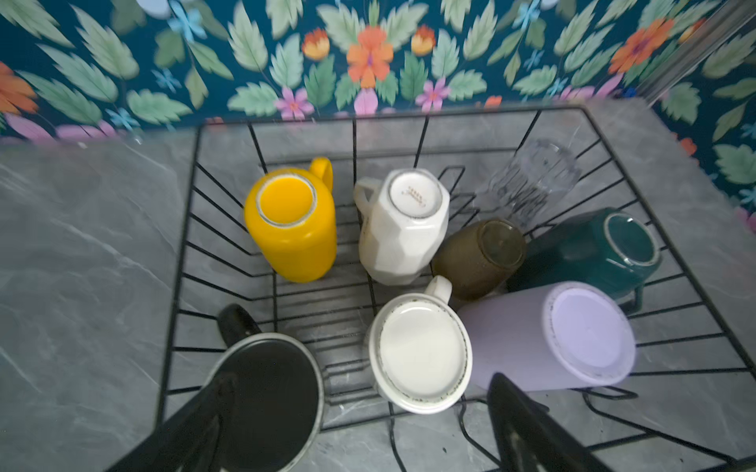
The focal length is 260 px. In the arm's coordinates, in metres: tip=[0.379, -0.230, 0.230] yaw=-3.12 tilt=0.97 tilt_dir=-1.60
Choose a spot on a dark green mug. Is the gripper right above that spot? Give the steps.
Dark green mug: at (599, 249)
Going straight down, the gripper lands at: (344, 394)
Offset right in the picture ≈ 0.205 m
Offset up in the picture ≈ 0.096 m
Picture right, in the arm's axes = (cos(yaw), sin(yaw)) = (cos(-3.12), sin(-3.12)) = (-1.000, -0.022)
Picture up, in the arm's axes = (-sin(yaw), cos(yaw)) = (0.022, -1.000)
Move = offset right × picture right + offset up × picture up = 0.205 × (-1.000, -0.022) + 0.096 × (0.022, -1.000) = (-0.203, -0.101) m
Goal = tip + move = (0.379, -0.230) + (-0.203, -0.101) = (0.176, -0.331) m
Distance to move = √((-0.203)² + (-0.101)²) = 0.227 m
Lined up (within 0.02 m)? 0.227 ≥ 0.02, so no
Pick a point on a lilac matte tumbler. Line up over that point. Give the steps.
Lilac matte tumbler: at (552, 335)
Going straight down, the gripper lands at: (344, 394)
Offset right in the picture ≈ 0.126 m
Offset up in the picture ≈ 0.028 m
Picture right, in the arm's axes = (cos(yaw), sin(yaw)) = (cos(-3.12), sin(-3.12)) = (-1.000, -0.022)
Picture up, in the arm's axes = (-sin(yaw), cos(yaw)) = (0.022, -1.000)
Move = offset right × picture right + offset up × picture up = 0.126 × (-1.000, -0.022) + 0.028 × (0.022, -1.000) = (-0.125, -0.031) m
Goal = tip + move = (0.379, -0.230) + (-0.125, -0.031) = (0.254, -0.261) m
Distance to move = √((-0.125)² + (-0.031)²) = 0.129 m
Lined up already (within 0.02 m)? 0.129 ≥ 0.02, so no
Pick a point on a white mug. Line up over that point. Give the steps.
White mug: at (418, 348)
Going straight down, the gripper lands at: (344, 394)
Offset right in the picture ≈ 0.054 m
Offset up in the picture ≈ 0.028 m
Picture right, in the arm's axes = (cos(yaw), sin(yaw)) = (cos(-3.12), sin(-3.12)) = (-1.000, -0.022)
Picture up, in the arm's axes = (-sin(yaw), cos(yaw)) = (0.022, -1.000)
Move = offset right × picture right + offset up × picture up = 0.054 × (-1.000, -0.022) + 0.028 × (0.022, -1.000) = (-0.053, -0.029) m
Goal = tip + move = (0.379, -0.230) + (-0.053, -0.029) = (0.326, -0.259) m
Distance to move = √((-0.053)² + (-0.029)²) = 0.060 m
Lined up already (within 0.02 m)? 0.060 ≥ 0.02, so no
